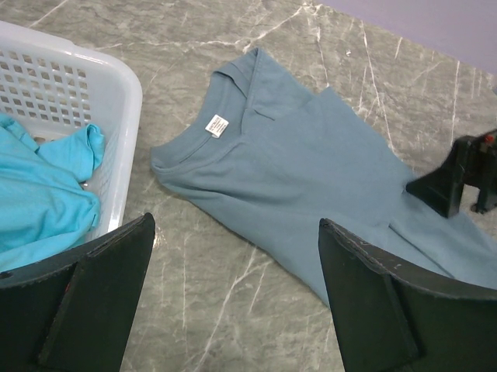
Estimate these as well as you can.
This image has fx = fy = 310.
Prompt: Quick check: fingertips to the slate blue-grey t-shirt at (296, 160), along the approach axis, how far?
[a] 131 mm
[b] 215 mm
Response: b

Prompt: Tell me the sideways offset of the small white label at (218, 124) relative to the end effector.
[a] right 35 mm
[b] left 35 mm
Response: b

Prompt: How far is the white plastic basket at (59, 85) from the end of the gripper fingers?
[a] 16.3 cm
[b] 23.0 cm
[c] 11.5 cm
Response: b

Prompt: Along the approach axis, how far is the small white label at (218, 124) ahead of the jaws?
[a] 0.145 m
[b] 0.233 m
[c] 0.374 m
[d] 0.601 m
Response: b

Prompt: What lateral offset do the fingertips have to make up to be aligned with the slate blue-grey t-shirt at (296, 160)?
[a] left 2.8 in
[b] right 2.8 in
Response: b

